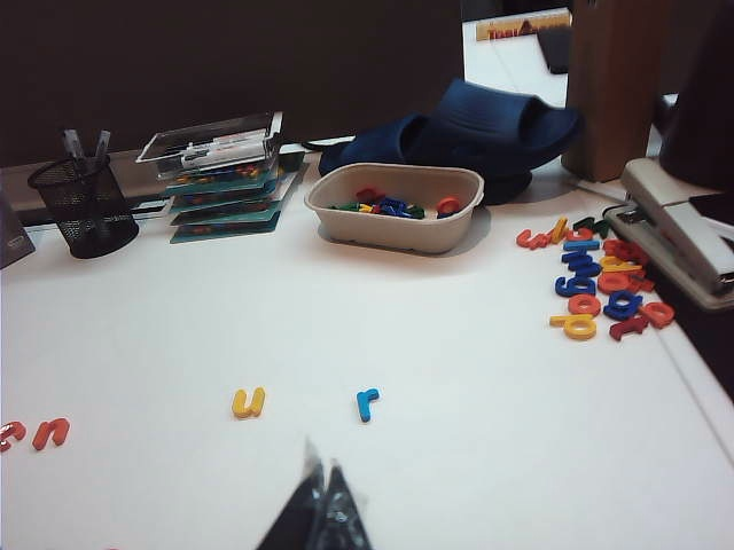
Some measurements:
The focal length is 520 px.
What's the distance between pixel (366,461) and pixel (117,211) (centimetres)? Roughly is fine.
I get 47 cm.
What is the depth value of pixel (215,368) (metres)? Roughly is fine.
Approximately 0.44 m.
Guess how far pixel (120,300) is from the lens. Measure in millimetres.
546 mm from the camera.
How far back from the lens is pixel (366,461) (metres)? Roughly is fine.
I'd say 0.34 m.
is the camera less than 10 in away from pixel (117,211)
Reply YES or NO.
NO.
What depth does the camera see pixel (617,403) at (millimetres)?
Approximately 352 mm.
